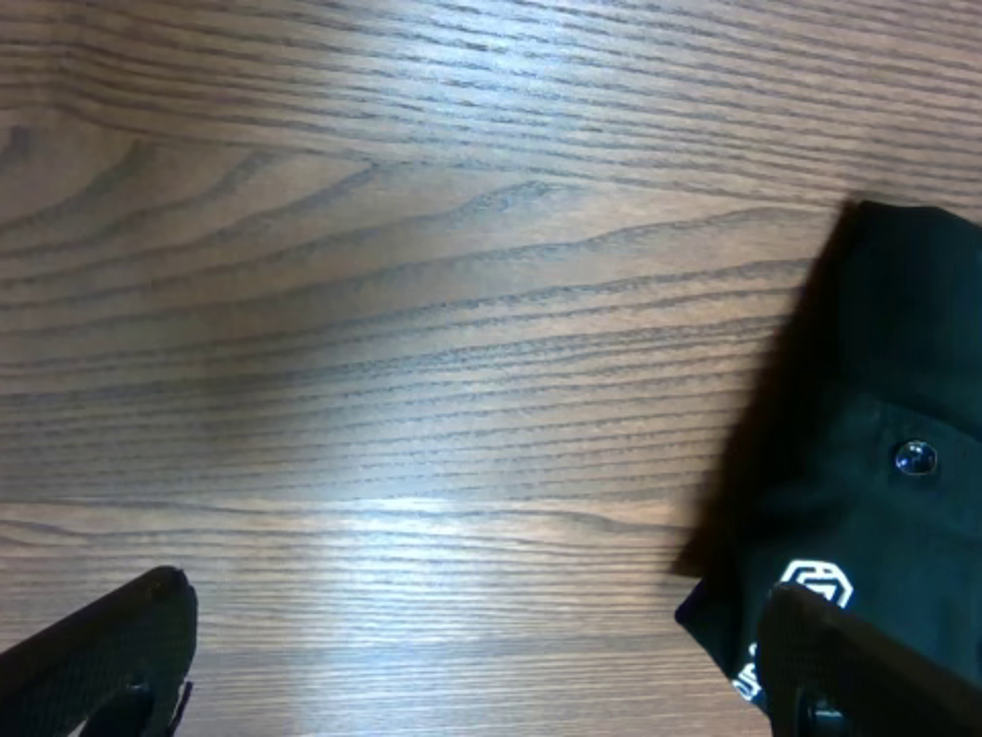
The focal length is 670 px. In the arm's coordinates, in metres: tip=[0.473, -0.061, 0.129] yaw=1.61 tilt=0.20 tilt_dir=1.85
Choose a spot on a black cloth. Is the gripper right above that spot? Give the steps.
Black cloth: pixel (972, 359)
Going straight down, the gripper lands at: (399, 311)
Error right in the image ≈ 0.170 m
Error up in the image ≈ -0.007 m
Image right, in the arm's axes = (cos(yaw), sin(yaw)) = (cos(1.61), sin(1.61)) = (-0.039, 0.999)
Image up, in the arm's axes = (-sin(yaw), cos(yaw)) = (-0.999, -0.039)
Move = error right × image right + error up × image up = 0.170 × (-0.039, 0.999) + (-0.007) × (-0.999, -0.039) = (0.000, 0.170) m
New position = tip + move = (0.473, -0.061) + (0.000, 0.170) = (0.473, 0.109) m
Distance to move = √(0.000² + 0.170²) = 0.170 m
Lined up (within 0.02 m)? 0.170 ≥ 0.02, so no
